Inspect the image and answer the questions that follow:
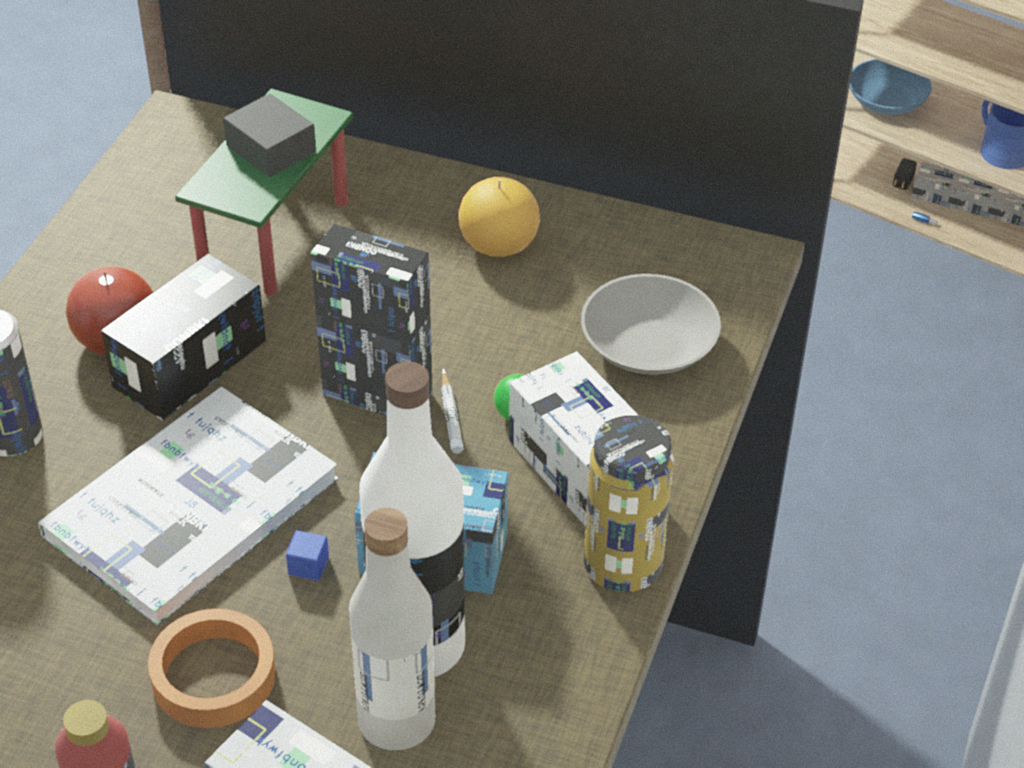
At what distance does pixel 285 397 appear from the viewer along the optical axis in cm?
172.8

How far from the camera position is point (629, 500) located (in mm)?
1488

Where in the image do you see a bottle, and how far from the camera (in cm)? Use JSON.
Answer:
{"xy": [392, 639], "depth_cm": 136.8}

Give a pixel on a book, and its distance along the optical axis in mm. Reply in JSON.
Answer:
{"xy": [188, 504], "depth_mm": 1613}

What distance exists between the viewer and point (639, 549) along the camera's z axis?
1532 mm

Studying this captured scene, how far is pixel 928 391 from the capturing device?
2.744 m

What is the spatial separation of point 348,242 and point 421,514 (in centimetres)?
33.0

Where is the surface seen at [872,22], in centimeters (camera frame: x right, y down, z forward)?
(54.2, -54.3, 288.1)

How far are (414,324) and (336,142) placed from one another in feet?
0.999

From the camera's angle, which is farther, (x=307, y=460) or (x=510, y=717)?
(x=307, y=460)

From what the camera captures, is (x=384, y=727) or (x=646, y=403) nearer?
(x=384, y=727)

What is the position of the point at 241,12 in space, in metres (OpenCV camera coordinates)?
(-0.282, -0.387, 1.997)

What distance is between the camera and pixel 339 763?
4.545 feet

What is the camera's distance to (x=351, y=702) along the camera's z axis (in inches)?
58.93

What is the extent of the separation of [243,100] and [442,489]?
0.835 m

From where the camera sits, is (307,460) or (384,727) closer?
(384,727)

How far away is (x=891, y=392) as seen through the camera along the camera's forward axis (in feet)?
8.997

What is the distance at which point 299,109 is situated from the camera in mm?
1859

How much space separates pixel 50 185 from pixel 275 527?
158.3cm
